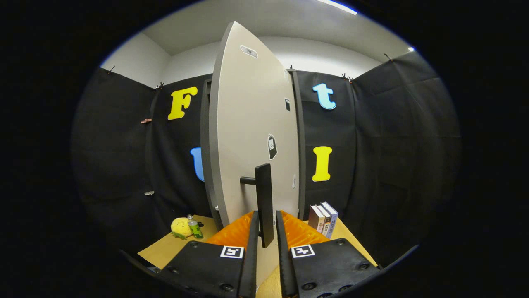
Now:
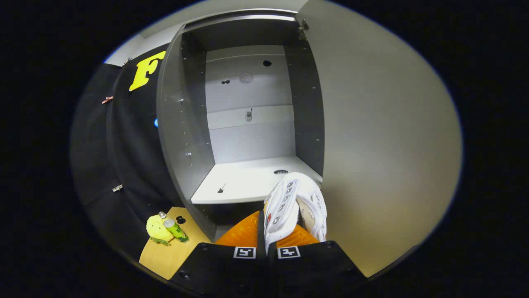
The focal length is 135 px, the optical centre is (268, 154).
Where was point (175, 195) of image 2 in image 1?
[199, 206]
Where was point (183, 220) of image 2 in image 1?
[202, 224]
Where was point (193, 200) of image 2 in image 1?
[216, 208]
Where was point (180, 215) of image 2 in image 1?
[200, 221]
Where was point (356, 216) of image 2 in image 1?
hidden
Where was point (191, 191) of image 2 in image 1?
[215, 203]
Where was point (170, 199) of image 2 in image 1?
[194, 208]
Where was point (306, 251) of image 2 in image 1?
on the gripper
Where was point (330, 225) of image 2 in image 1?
hidden
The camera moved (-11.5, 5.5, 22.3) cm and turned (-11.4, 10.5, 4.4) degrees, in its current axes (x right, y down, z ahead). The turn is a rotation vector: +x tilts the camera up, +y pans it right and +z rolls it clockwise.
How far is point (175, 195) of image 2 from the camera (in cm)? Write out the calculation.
In image 1: (199, 206)
Lens distortion: too large to triangulate
Depth ≈ 61.0 cm
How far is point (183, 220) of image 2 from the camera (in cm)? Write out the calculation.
In image 1: (202, 224)
Lens distortion: too large to triangulate
Depth ≈ 52.6 cm
